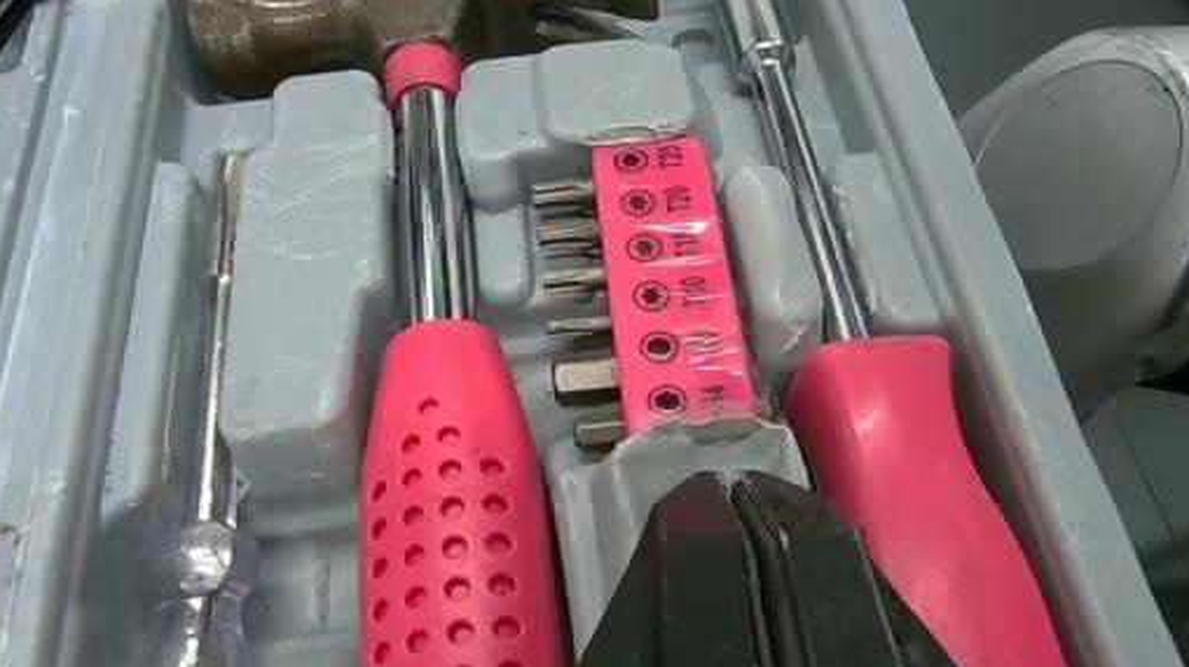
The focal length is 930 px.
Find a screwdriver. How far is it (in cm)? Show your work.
Position in the image: (869, 408)
Edges: (822, 488), (960, 437)
Size in the image = sqrt((960 - 822)^2 + (488 - 437)^2) = 147 px
Real size: about 1.7 cm
Depth = focal length * real size / size in the image = 930 * 1.7 / 147 = 10.8 cm
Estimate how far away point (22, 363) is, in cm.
10.7
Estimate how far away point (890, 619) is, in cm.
6.9
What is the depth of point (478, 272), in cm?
12.5
